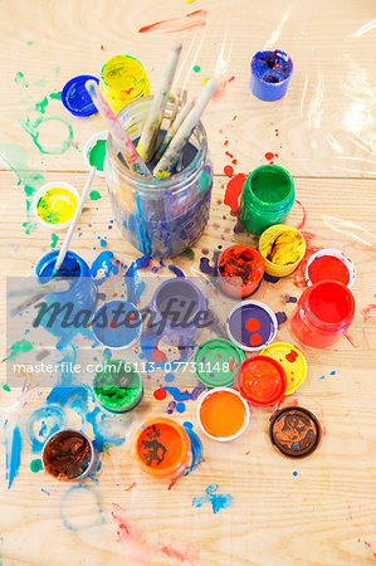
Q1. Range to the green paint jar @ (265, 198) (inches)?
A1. 26.5 inches

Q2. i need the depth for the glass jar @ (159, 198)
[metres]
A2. 0.593 metres

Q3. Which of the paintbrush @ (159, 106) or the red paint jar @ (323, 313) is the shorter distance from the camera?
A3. the paintbrush

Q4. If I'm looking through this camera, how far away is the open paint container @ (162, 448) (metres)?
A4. 0.620 metres

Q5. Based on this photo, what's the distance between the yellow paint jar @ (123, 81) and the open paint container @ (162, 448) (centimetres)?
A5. 32.1 centimetres

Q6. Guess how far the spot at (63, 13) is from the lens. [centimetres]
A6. 74.9 centimetres

